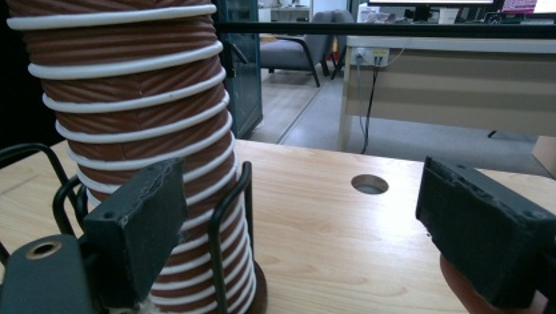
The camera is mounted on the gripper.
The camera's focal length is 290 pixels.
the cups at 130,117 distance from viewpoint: 121 millimetres
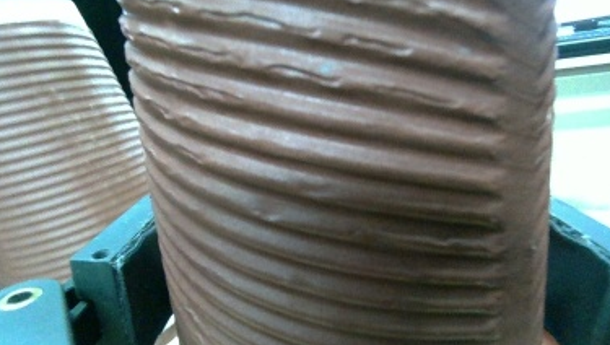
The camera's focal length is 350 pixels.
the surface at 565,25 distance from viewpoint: 1507 millimetres
